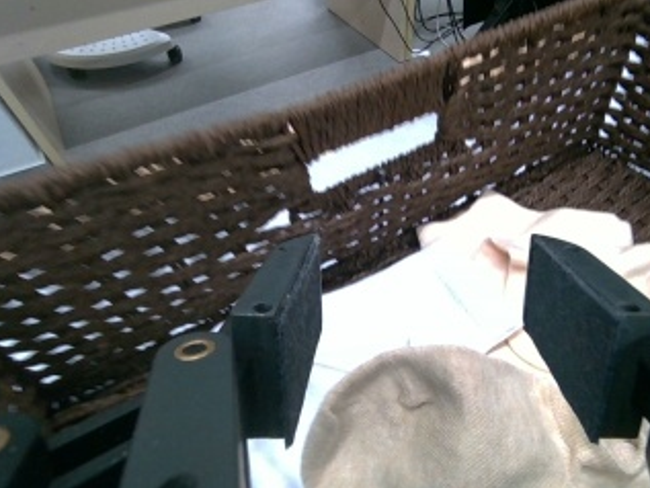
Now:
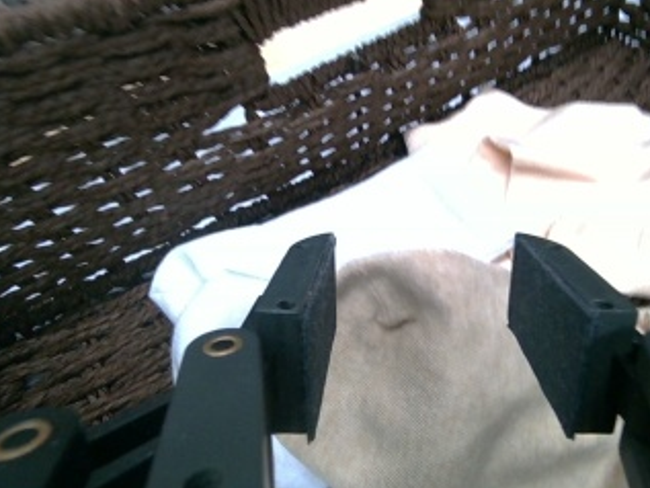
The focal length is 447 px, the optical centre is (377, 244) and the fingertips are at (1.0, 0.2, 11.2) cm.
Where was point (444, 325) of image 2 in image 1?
[457, 409]
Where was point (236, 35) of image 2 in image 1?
[292, 159]
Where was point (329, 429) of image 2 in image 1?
out of view
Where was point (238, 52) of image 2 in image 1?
[292, 171]
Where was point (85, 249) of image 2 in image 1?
[144, 324]
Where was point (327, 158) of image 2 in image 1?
[350, 249]
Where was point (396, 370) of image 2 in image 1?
[416, 444]
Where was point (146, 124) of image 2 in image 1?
[212, 225]
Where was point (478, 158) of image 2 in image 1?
[481, 256]
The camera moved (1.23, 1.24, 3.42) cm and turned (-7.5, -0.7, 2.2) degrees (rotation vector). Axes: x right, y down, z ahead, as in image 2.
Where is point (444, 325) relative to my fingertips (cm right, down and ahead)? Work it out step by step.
Same point in image 1: (457, 409)
Lens distortion: small
With the camera's turn undone = (457, 409) rotated by (7.5, 0.7, -2.2) degrees = (464, 342)
Shift in x = 464 - 444 = 20 px
Pixels from centre = 464 - 377 = 87 px
Depth = (focal length * move right - pixels from centre * move ahead) / shift = (447 * 1.23 - 87 * 3.42) / 20 = (549.81 - 297.54) / 20 = 252.27 / 20 = 12.6 cm
Right of the camera = (x - centre x) * depth / focal length = (444 - 377) * 12.6 / 447 = 1.9 cm
Down from the camera = (y - centre y) * depth / focal length = (325 - 244) * 12.6 / 447 = 2.3 cm
Offset = (right, down, depth) - fingertips = (1.9, 2.3, 12.6) - (1.0, 0.2, 11.2) = (0.9, 2.1, 1.4) cm
Would closing now pinch that exact spot? no
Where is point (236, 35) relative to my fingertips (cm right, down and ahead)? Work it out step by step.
Same point in image 1: (292, 159)
Lens distortion: small
With the camera's turn undone = (292, 159) rotated by (7.5, 0.7, -2.2) degrees = (290, 100)
Shift in y = 100 - 35 = 65 px
Pixels from centre = 100 - 244 = -144 px
Depth = (focal length * move down - pixels from centre * move ahead) / shift = (447 * 1.24 - (-144) * 3.42) / 65 = (554.28 - (-492.48)) / 65 = 1046.76 / 65 = 16.1 cm
Right of the camera = (x - centre x) * depth / focal length = (236 - 377) * 16.1 / 447 = -5.1 cm
Down from the camera = (y - centre y) * depth / focal length = (35 - 244) * 16.1 / 447 = -7.5 cm
Offset = (right, down, depth) - fingertips = (-5.1, -7.5, 16.1) - (1.0, 0.2, 11.2) = (-6.1, -7.7, 4.9) cm
Would closing now pinch that exact spot? no
